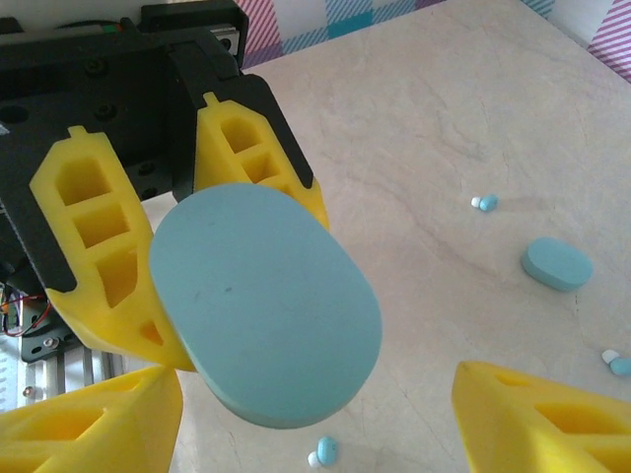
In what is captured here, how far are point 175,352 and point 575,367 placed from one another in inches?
15.06

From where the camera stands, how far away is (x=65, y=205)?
0.292 ft

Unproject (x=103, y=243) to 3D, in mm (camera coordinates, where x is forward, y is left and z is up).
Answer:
(89, 48, -1)

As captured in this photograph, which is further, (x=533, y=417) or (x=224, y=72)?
(x=224, y=72)

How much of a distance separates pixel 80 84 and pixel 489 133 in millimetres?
496

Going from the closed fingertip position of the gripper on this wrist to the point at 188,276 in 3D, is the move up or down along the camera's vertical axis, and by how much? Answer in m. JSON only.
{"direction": "up", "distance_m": 0.027}

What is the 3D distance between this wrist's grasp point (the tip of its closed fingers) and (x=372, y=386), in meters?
0.292

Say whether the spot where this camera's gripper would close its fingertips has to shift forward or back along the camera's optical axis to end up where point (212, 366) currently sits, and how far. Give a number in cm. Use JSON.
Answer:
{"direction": "back", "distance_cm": 1.9}

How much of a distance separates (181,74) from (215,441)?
34.0 cm

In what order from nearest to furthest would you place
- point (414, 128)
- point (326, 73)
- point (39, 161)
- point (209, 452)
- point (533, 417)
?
point (533, 417), point (39, 161), point (209, 452), point (414, 128), point (326, 73)

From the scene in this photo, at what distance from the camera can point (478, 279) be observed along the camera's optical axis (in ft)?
1.308

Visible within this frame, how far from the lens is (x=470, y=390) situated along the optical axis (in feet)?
0.275

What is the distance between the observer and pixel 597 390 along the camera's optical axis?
1.100 feet

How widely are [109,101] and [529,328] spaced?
0.391 metres

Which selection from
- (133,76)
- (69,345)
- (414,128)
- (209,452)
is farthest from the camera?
(414,128)

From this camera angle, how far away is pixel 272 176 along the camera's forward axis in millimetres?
114

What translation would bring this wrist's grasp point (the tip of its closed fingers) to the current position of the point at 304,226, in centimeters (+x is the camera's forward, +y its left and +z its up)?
(0.2, 0.3, 3.8)

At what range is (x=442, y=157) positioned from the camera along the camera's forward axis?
19.06 inches

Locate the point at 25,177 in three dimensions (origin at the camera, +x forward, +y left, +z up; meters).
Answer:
(0.084, 0.062, 0.013)

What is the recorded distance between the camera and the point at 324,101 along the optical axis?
0.561 metres

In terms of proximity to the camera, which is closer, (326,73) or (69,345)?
(69,345)

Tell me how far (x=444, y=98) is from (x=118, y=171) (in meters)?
0.529

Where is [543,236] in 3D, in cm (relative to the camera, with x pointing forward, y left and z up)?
(38.8, -23.5, 0.1)

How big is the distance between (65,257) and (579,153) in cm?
54.4

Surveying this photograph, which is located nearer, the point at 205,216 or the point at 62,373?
the point at 205,216

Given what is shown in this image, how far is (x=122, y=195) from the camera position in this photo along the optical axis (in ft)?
0.306

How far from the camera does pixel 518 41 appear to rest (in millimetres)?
575
